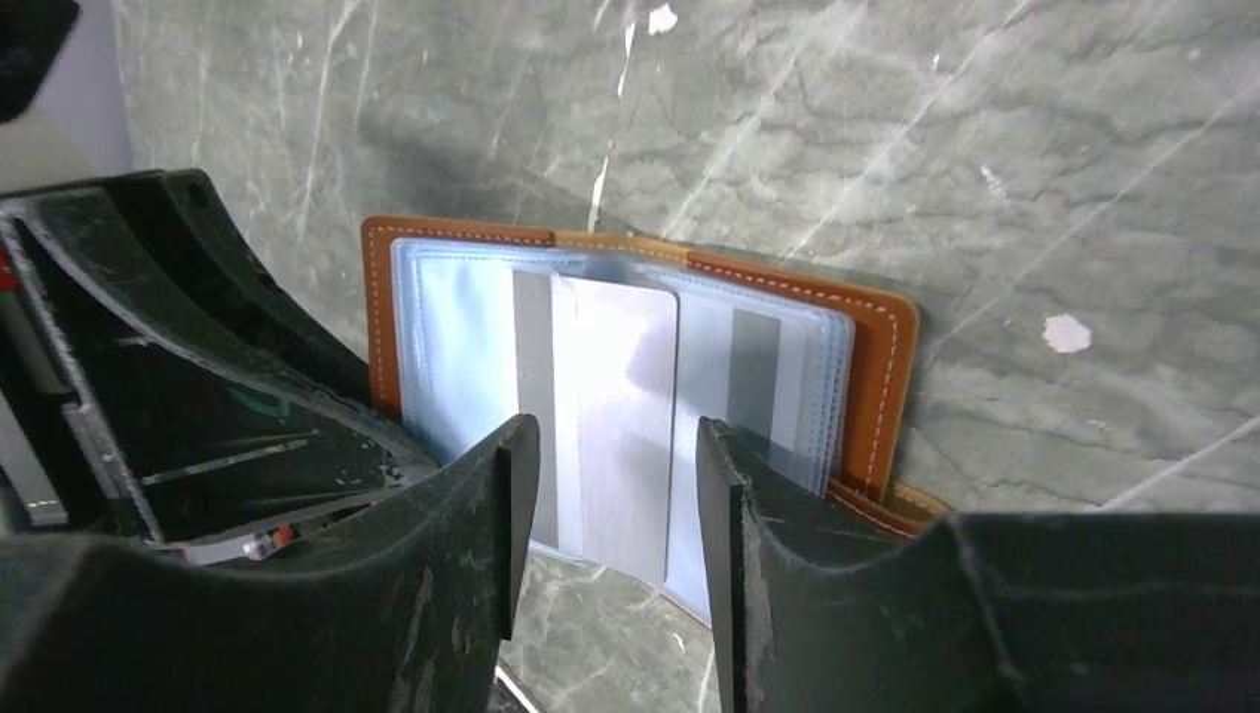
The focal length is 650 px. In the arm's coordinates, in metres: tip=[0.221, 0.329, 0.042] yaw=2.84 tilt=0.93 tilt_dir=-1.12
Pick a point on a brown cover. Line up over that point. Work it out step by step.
Brown cover: pixel (877, 498)
Going straight down, the gripper lands at: (668, 414)
Offset right in the picture: about 0.051 m
Offset up in the picture: about -0.009 m
Picture right, in the arm's axes = (cos(yaw), sin(yaw)) = (cos(2.84), sin(2.84)) = (-0.955, 0.297)
Picture up, in the arm's axes = (-sin(yaw), cos(yaw)) = (-0.297, -0.955)
Move = offset right * picture right + offset up * picture up = 0.051 * (-0.955, 0.297) + (-0.009) * (-0.297, -0.955) = (-0.046, 0.024) m
Target = tip + move = (0.221, 0.329) + (-0.046, 0.024) = (0.175, 0.353) m
Length of the move = sqrt((-0.046)^2 + 0.024^2) = 0.052 m
Lined up to begin with (within 0.02 m)? 0.052 >= 0.02, so no
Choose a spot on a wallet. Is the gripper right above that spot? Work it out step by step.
Wallet: pixel (623, 334)
Going straight down, the gripper lands at: (668, 414)
Offset right in the picture: about -0.011 m
Offset up in the picture: about 0.020 m
Picture right, in the arm's axes = (cos(yaw), sin(yaw)) = (cos(2.84), sin(2.84)) = (-0.955, 0.297)
Picture up, in the arm's axes = (-sin(yaw), cos(yaw)) = (-0.297, -0.955)
Move = offset right * picture right + offset up * picture up = -0.011 * (-0.955, 0.297) + 0.020 * (-0.297, -0.955) = (0.005, -0.022) m
Target = tip + move = (0.221, 0.329) + (0.005, -0.022) = (0.226, 0.307) m
Length of the move = sqrt(0.005^2 + (-0.022)^2) = 0.023 m
Lined up (within 0.02 m)? 0.023 >= 0.02, so no
